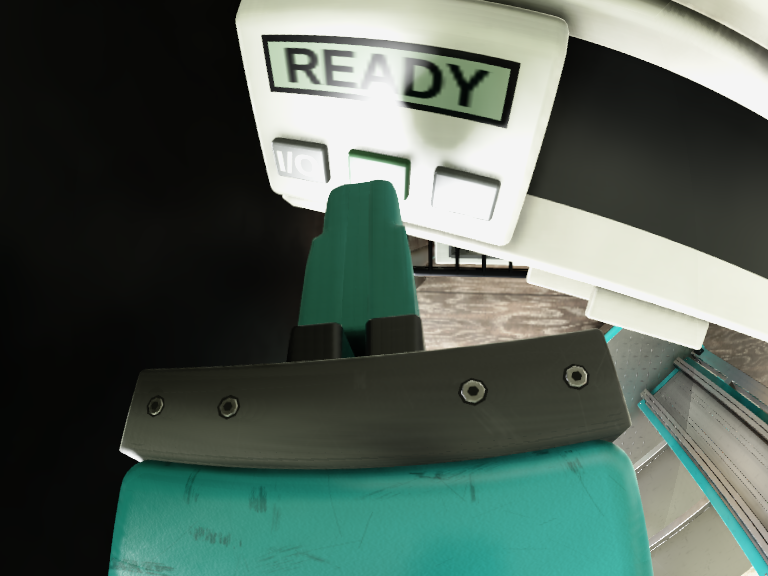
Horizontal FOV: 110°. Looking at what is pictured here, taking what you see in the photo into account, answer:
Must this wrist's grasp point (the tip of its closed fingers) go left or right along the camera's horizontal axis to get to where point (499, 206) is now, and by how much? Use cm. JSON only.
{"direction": "right", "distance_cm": 4.7}

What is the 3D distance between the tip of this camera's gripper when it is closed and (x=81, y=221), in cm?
12.8

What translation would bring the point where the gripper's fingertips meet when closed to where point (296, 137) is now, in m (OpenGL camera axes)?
(-0.030, 0.039, -0.016)

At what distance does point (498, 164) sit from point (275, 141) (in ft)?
0.28

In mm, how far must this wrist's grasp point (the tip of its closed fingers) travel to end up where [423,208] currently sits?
34

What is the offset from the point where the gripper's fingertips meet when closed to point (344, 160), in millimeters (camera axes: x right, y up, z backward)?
(-11, 29, -18)

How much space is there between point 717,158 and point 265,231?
302 millimetres

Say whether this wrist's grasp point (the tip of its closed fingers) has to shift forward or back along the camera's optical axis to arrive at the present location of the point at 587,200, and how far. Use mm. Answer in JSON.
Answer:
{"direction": "forward", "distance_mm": 28}

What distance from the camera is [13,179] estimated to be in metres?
0.10

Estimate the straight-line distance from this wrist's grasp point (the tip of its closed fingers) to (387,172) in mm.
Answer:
26

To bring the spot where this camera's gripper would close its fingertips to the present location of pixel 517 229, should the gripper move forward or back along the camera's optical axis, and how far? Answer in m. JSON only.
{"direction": "forward", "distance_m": 0.038}

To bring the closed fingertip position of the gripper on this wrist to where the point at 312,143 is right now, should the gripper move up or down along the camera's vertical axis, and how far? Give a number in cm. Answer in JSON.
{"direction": "up", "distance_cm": 3.5}

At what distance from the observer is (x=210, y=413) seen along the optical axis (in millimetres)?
66

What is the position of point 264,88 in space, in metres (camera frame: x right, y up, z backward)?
(-0.044, 0.074, -0.131)

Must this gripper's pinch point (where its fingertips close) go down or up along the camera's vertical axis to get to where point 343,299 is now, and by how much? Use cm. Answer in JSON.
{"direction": "down", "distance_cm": 2.2}

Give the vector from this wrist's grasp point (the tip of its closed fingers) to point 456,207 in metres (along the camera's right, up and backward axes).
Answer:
(0.031, 0.010, -0.014)

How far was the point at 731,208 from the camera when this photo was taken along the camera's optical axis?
0.457ft

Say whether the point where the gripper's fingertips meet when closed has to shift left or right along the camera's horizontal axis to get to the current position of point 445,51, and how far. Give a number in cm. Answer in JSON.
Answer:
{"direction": "right", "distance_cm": 2.2}

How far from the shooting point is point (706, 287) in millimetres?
149

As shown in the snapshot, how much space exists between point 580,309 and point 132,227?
4.116 ft
